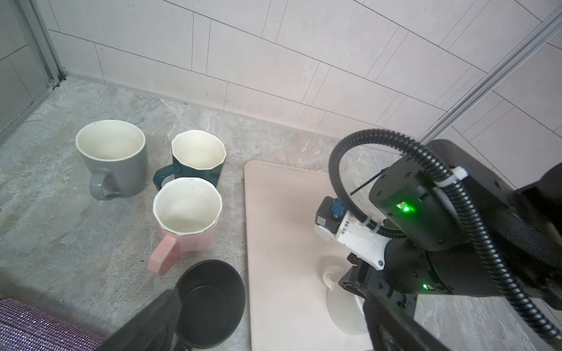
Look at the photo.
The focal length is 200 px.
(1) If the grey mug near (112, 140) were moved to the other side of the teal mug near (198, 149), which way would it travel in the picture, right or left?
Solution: right
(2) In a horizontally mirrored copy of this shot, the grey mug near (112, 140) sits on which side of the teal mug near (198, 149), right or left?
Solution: right
